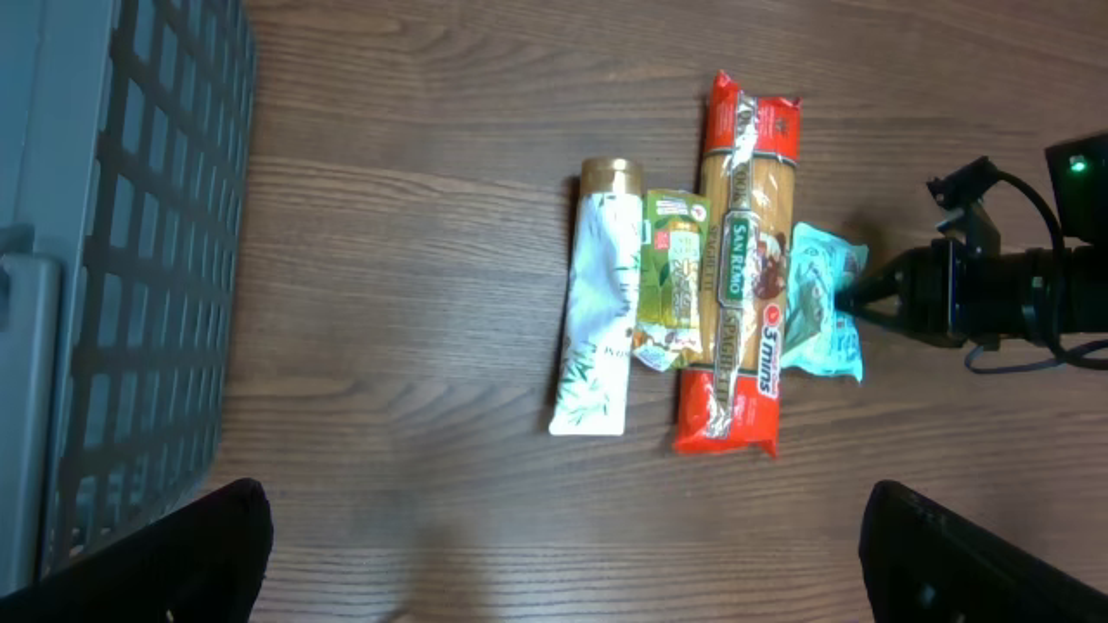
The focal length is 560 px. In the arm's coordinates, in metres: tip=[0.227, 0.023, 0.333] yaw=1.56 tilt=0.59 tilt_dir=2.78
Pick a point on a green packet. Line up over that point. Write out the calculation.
Green packet: at (667, 346)
Where the gripper would land: (452, 397)
Gap right in the picture ≈ 0.158 m
Gap up in the picture ≈ 0.040 m
Picture right, in the arm's axes = (cos(yaw), sin(yaw)) = (cos(1.56), sin(1.56)) = (0.011, 1.000)
Picture up, in the arm's axes = (-sin(yaw), cos(yaw)) = (-1.000, 0.011)
Move = gap right × picture right + gap up × picture up = 0.158 × (0.011, 1.000) + 0.040 × (-1.000, 0.011) = (-0.038, 0.158) m
Goal = tip + move = (0.227, 0.023) + (-0.038, 0.158) = (0.189, 0.181) m
Length of the move = √((-0.038)² + 0.158²) = 0.163 m
Lined up before moving (within 0.02 m)? 0.163 ≥ 0.02, so no
